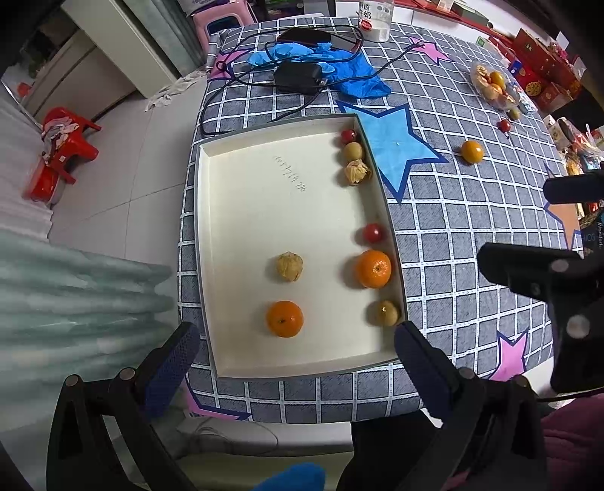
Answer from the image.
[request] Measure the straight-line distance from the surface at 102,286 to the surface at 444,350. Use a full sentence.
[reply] In the real scene, the surface at 102,286 and the surface at 444,350 are separated by 29.4 in, point to point.
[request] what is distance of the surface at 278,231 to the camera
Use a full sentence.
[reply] Seen from the camera, the surface at 278,231 lies at a depth of 9.8 in.
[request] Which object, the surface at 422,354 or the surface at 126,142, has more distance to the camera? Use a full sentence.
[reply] Between the surface at 422,354 and the surface at 126,142, the object deeper in the scene is the surface at 126,142.
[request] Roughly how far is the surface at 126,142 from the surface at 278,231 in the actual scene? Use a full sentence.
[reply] As the crow flies, the surface at 126,142 to the surface at 278,231 is 54.6 in.
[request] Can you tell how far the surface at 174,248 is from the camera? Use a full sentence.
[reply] The surface at 174,248 lies at roughly 32.7 in from the camera.
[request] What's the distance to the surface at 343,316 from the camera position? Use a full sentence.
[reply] The surface at 343,316 is at a depth of 9.1 in.
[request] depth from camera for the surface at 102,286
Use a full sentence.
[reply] The depth of the surface at 102,286 is 18.2 in.
